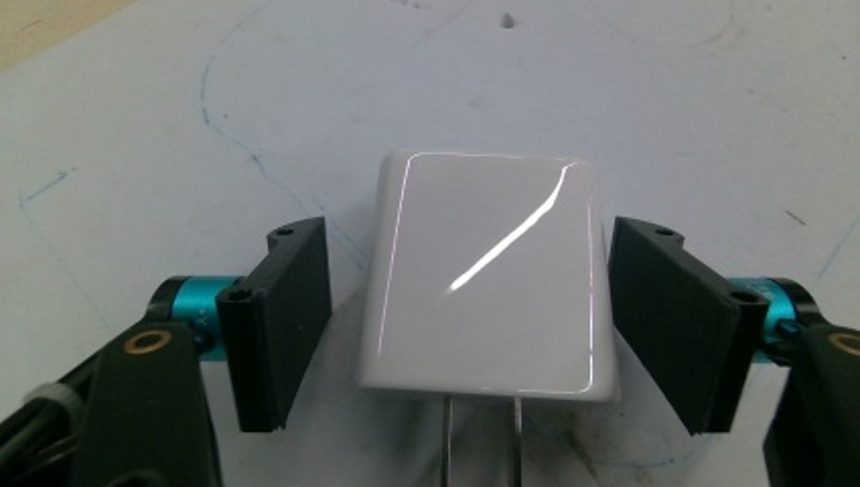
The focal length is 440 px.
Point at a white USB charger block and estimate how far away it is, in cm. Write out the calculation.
Position in the image: (487, 309)
Edges: (487, 394), (498, 155)
Apparent span = √((498 - 487)² + (394 - 155)²) = 239 px
Physical span ≈ 4.3 cm
Depth = focal length × physical span / apparent span = 440 × 4.3 / 239 = 7.9 cm
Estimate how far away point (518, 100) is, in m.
0.127
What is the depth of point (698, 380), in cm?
6.7
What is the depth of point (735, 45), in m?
0.139
